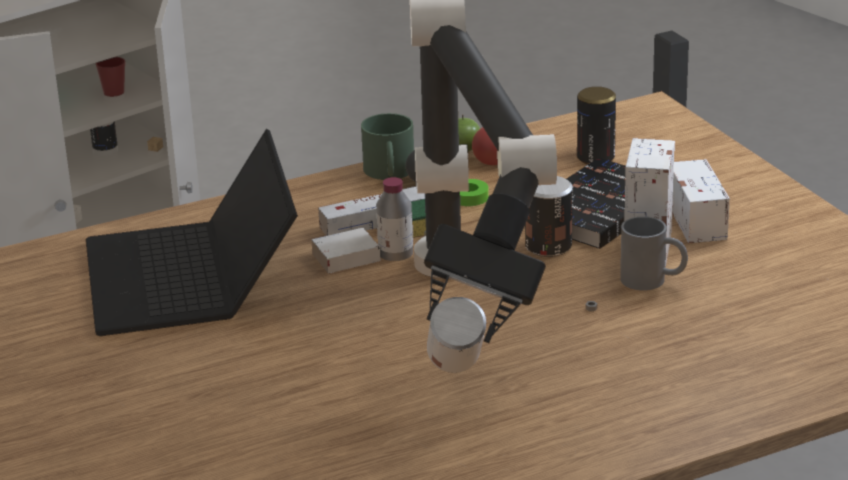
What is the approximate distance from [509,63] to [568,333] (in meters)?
3.25

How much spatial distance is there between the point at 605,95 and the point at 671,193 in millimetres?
321

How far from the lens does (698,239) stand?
2.93 meters

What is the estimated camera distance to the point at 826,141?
531.8 cm

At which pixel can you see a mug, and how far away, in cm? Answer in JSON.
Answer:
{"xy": [386, 145], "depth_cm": 312.0}

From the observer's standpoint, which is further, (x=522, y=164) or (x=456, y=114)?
(x=456, y=114)

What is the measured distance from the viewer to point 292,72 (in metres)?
5.88

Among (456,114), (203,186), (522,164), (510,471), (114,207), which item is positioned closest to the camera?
(510,471)

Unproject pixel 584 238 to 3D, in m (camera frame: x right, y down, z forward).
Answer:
(0.254, -0.002, 2.942)

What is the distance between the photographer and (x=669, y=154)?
283.1 centimetres

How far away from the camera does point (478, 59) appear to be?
2640 millimetres

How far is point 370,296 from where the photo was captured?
9.249 feet

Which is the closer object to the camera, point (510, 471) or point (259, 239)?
point (510, 471)

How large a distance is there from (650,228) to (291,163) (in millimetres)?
2583

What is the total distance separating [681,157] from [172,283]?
3.041 feet

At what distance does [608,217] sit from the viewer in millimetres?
2959

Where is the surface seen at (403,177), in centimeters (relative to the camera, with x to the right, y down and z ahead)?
(-3.5, -10.7, 316.9)

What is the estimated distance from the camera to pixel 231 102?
5.69 m
